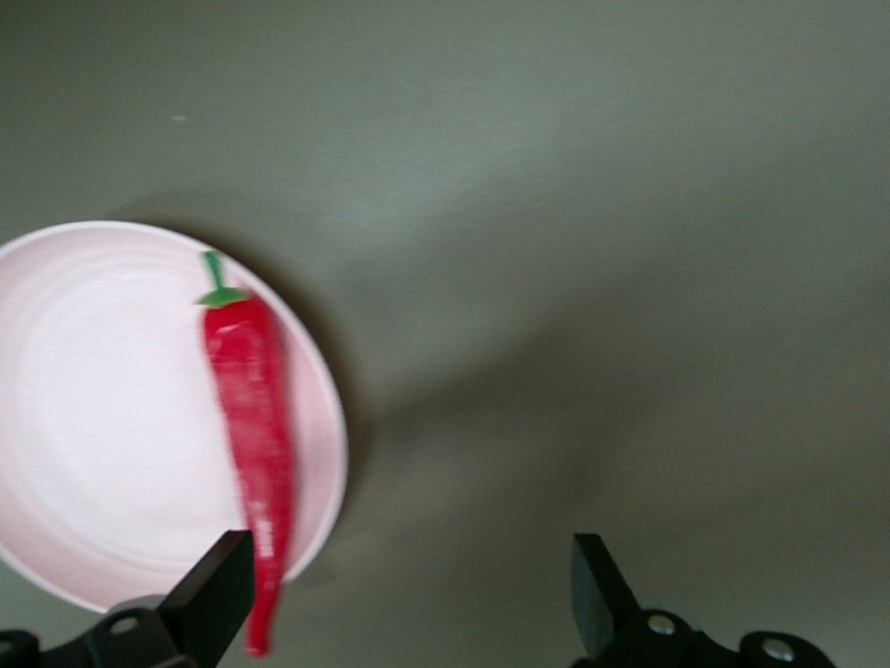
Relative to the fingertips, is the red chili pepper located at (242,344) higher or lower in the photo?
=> Higher
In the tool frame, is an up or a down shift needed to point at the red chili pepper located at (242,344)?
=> Up
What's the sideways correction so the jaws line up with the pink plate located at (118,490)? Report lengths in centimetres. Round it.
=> Left 16 centimetres
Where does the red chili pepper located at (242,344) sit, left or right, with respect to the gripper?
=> Left
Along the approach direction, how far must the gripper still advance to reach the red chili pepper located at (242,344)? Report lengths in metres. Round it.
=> 0.07 metres
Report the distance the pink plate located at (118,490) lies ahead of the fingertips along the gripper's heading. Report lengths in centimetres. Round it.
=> 11 centimetres
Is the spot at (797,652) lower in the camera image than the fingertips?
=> Yes
